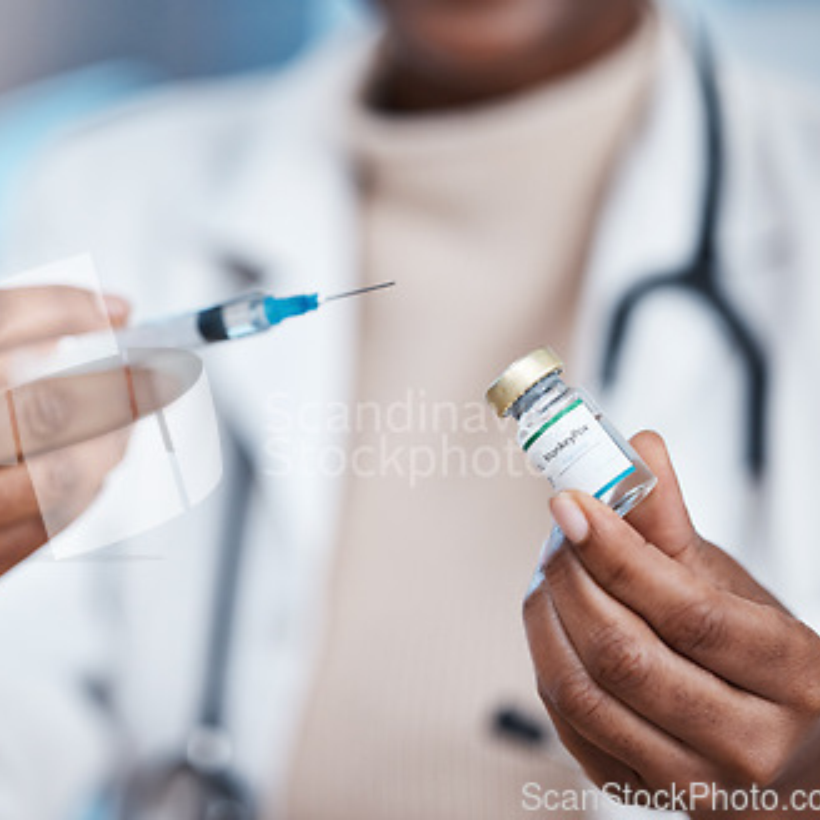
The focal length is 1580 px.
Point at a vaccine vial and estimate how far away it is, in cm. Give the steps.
Location: (568, 433)
Edges: (506, 368), (636, 503)
Apparent size = sqrt((636 - 506)^2 + (503 - 368)^2) = 187 px
Actual size: about 4.1 cm
Depth = focal length * actual size / apparent size = 1580 * 4.1 / 187 = 34.6 cm
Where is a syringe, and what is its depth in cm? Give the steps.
Location: (228, 318)
Edges: (118, 341), (396, 283)
Apparent size = sqrt((396 - 118)^2 + (341 - 283)^2) = 284 px
Actual size: about 7.3 cm
Depth = focal length * actual size / apparent size = 1580 * 7.3 / 284 = 40.6 cm
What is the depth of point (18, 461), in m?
0.40
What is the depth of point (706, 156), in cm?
54.4
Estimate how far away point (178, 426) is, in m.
0.42
